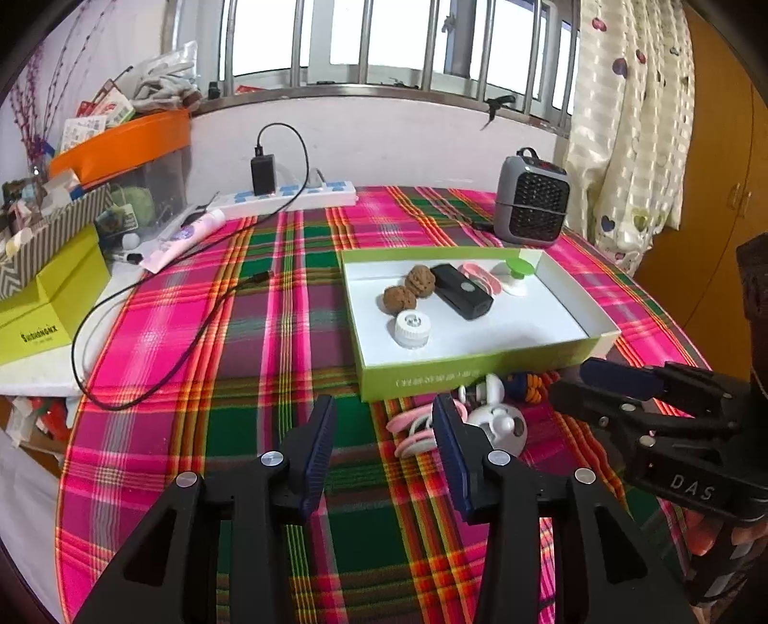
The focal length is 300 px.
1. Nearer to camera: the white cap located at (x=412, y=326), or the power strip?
white cap
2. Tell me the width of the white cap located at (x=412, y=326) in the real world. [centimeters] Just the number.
2.6
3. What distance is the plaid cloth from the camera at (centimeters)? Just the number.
12.1
